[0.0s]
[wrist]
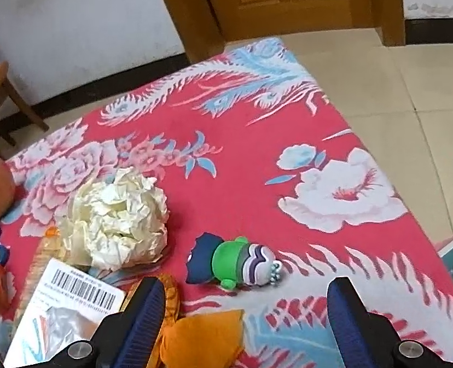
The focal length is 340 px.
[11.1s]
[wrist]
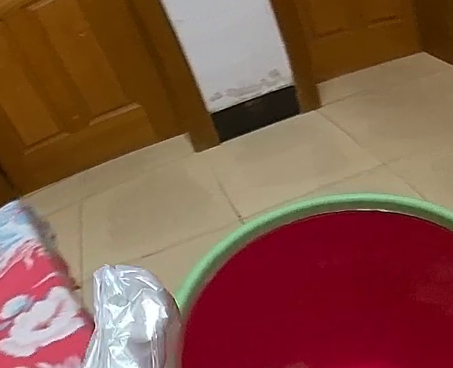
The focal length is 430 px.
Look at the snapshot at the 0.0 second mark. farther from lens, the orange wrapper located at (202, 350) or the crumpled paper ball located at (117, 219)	crumpled paper ball
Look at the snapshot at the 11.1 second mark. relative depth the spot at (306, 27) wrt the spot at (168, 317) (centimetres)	164.0
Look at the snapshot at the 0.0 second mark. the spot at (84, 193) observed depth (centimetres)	19.2
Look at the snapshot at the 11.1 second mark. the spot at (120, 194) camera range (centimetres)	153.7
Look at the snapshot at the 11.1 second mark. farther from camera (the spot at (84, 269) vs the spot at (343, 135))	spot at (343, 135)
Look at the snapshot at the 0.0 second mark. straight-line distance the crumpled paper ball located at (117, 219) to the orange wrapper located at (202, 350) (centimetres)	8.2
